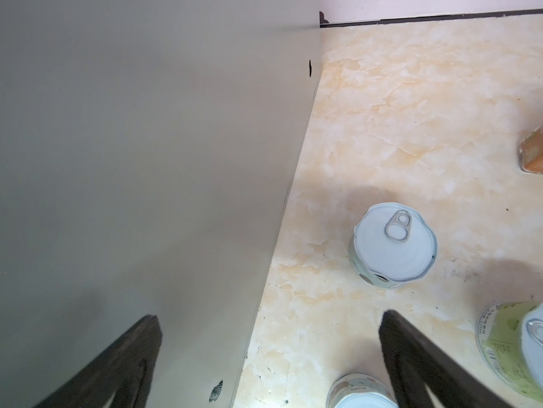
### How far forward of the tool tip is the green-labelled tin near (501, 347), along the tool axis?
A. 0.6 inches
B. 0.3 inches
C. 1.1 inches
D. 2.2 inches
D

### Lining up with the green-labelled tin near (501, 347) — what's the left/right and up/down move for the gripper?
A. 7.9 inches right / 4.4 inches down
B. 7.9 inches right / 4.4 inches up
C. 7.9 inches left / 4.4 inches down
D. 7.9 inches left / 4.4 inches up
A

